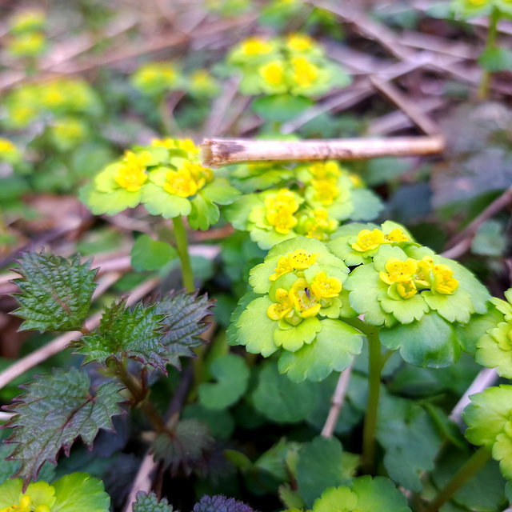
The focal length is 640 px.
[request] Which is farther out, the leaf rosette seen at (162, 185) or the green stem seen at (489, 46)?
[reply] The green stem, I'd say.
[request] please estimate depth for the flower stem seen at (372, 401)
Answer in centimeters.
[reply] 15.9 centimeters or so.
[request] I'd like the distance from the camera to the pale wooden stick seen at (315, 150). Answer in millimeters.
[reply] 191 millimeters from the camera.
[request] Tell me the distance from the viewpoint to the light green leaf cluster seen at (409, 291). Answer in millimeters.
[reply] It's about 138 millimeters away.
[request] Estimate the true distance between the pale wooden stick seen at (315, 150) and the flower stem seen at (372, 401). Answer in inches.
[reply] My estimate is 3.0 inches.
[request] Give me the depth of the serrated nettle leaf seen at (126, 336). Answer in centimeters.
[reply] 14.9 centimeters, roughly.
